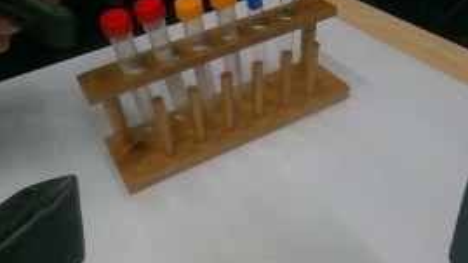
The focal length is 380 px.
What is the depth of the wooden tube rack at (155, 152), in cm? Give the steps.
Real size ≈ 19.6 cm
Edge pixels: (113, 131), (317, 42)
Apparent size = √((317 − 113)² + (131 − 42)²) = 223 px
Distance from the camera = focal length × real size ÷ apparent size = 380 × 19.6 ÷ 223 = 33.4 cm
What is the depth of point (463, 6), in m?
1.342
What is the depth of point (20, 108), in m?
0.426
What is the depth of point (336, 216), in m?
0.293
